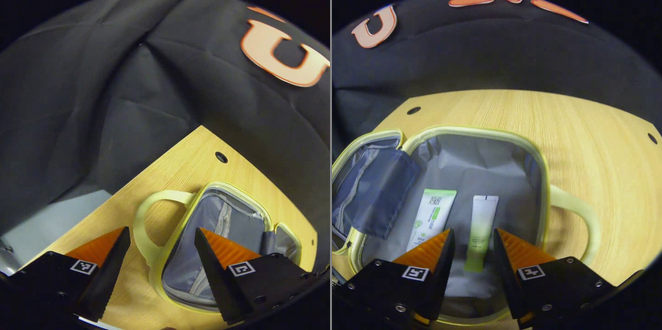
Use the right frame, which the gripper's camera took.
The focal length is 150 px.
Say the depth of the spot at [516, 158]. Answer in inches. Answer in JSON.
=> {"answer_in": 8.5}
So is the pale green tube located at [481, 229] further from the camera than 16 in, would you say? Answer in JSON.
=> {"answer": false}
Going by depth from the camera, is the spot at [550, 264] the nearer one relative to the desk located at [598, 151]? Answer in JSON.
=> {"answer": true}
